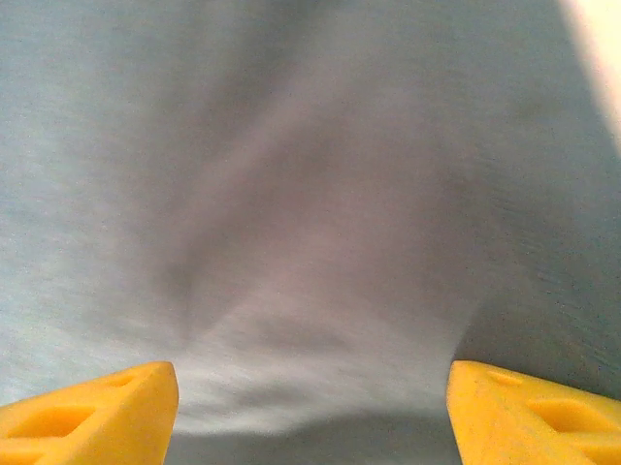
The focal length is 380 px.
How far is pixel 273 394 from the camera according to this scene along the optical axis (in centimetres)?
11.4

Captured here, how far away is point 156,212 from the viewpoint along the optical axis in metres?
0.114

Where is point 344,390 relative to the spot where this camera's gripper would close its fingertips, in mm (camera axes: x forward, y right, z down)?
(14, 9, 8)

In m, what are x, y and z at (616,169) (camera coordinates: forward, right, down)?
(0.078, 0.064, -0.014)

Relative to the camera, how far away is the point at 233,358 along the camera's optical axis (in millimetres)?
116

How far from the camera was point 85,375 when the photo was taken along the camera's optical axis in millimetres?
137

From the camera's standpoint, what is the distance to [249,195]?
0.342 feet

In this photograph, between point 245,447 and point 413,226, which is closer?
point 413,226

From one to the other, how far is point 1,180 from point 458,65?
149 millimetres

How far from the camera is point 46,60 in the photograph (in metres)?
0.116

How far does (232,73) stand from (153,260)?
61 millimetres

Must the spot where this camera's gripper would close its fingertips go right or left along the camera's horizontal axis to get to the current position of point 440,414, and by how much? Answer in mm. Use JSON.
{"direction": "right", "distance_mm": 33}

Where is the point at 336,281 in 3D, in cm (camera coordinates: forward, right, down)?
(10.2, 0.7, 1.2)

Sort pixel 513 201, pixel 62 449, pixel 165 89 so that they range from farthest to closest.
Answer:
1. pixel 165 89
2. pixel 513 201
3. pixel 62 449

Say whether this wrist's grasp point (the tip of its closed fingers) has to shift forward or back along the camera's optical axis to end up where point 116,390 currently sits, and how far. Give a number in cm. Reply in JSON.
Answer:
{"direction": "back", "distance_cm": 1.9}

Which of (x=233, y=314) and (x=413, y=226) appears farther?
(x=233, y=314)

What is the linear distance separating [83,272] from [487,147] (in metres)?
0.128

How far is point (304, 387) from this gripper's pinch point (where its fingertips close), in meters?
0.019

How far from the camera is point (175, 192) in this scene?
0.365 feet

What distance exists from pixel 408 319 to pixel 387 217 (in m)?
0.027

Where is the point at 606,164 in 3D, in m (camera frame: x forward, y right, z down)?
(0.079, 0.062, -0.015)

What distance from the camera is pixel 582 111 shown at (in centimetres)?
7.8

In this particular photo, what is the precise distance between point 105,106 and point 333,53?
0.231ft

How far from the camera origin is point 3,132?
0.127 meters

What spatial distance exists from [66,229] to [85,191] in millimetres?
16

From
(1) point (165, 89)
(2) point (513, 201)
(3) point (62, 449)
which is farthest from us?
(1) point (165, 89)

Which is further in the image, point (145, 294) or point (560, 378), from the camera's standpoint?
point (145, 294)
